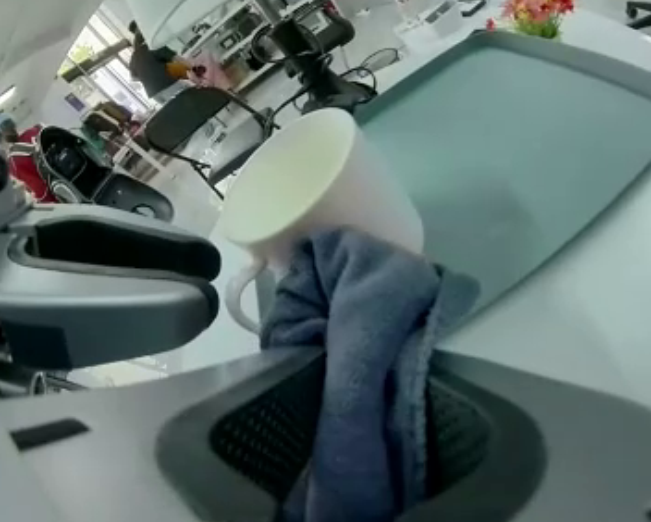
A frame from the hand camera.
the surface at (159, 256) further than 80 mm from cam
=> Yes
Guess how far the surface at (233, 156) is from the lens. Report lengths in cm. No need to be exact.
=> 121 cm
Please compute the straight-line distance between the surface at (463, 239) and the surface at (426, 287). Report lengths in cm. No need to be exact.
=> 8 cm
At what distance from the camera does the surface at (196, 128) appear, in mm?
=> 1044 mm
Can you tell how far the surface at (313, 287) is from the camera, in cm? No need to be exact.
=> 12 cm
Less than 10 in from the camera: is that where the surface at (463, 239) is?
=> Yes
